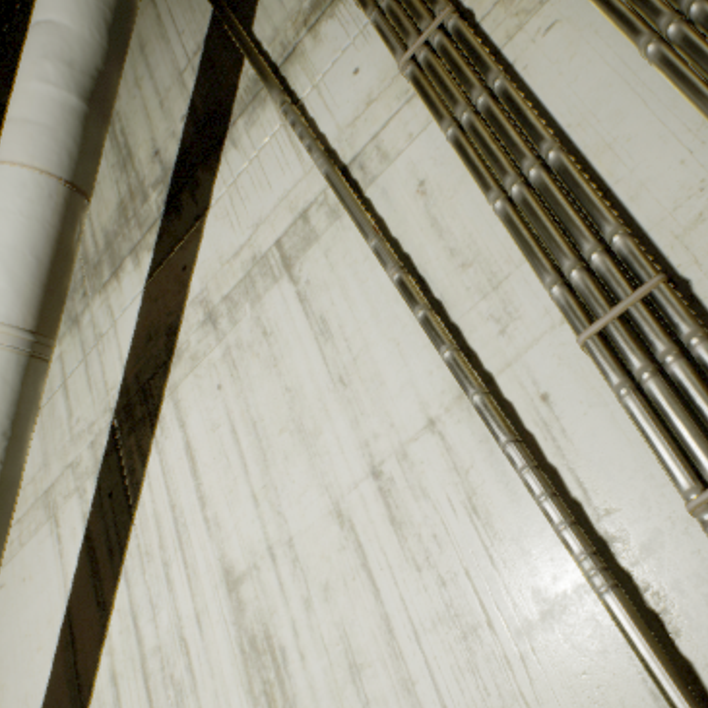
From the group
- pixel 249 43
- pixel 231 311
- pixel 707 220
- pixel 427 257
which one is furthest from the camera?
pixel 249 43

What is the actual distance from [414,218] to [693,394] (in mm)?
1965

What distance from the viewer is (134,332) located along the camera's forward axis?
5.41 meters

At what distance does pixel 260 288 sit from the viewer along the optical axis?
14.6 ft

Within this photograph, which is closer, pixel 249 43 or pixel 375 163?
pixel 375 163

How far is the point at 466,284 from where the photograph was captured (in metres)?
3.27

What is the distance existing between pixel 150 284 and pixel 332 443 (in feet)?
8.46

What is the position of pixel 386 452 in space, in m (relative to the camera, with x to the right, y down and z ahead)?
(0.19, 0.54, 3.29)

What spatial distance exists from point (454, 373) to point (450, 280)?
61 cm

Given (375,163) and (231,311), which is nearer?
(375,163)

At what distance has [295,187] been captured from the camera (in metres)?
4.51

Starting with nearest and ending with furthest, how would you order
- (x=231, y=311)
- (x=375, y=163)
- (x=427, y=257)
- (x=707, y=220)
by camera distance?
1. (x=707, y=220)
2. (x=427, y=257)
3. (x=375, y=163)
4. (x=231, y=311)

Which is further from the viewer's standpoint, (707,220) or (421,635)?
(421,635)

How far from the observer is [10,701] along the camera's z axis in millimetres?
5149

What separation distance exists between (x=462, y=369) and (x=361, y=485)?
891 millimetres

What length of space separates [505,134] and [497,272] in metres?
0.67

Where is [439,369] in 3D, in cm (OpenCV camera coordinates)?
(46, 9, 322)

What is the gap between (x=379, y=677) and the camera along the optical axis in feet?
9.48

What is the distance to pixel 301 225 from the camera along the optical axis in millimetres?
4344

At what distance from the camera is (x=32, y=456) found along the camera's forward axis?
19.8ft

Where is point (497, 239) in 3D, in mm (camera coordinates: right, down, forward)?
(752, -566, 3222)

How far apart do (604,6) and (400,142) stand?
51.5 inches

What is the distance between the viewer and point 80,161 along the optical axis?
4299mm
